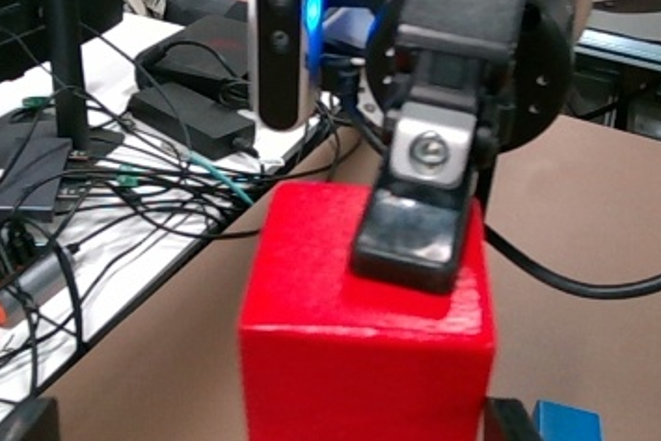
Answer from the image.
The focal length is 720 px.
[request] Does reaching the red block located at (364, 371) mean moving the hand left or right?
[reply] right
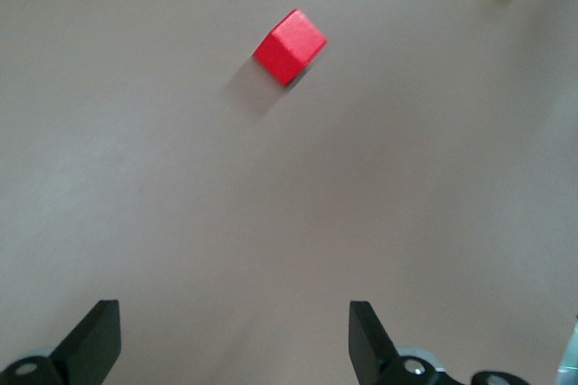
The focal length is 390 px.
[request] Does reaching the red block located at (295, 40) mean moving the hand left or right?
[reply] right
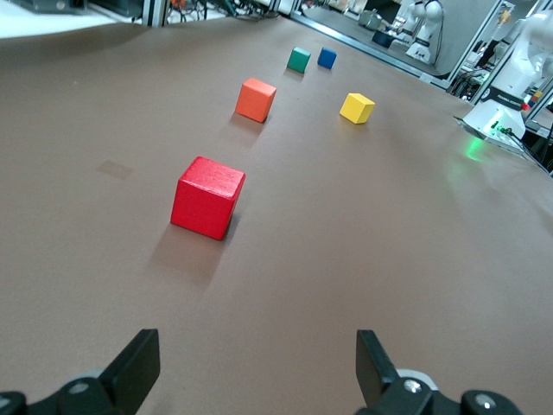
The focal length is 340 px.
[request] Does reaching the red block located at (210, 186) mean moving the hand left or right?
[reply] left
